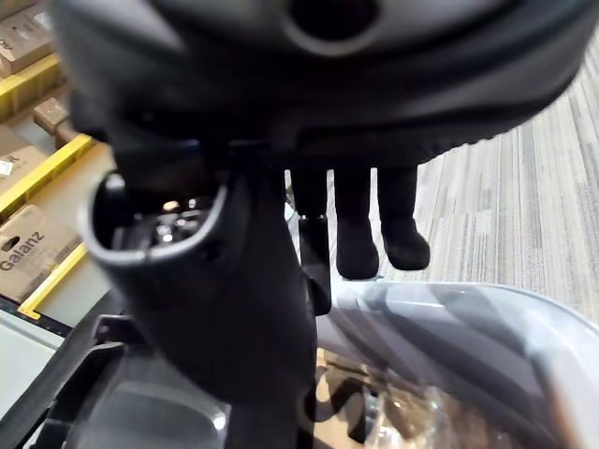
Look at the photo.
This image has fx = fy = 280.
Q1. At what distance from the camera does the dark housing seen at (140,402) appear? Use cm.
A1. Looks like 15.8 cm.

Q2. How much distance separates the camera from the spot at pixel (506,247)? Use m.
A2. 0.689 m.

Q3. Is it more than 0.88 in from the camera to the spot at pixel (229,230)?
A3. Yep

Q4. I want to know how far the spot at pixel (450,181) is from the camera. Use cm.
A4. I'd say 91.3 cm.

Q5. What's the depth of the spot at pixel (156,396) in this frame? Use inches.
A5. Around 6.1 in.

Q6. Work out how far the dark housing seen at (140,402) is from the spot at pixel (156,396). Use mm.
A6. 13 mm or so.

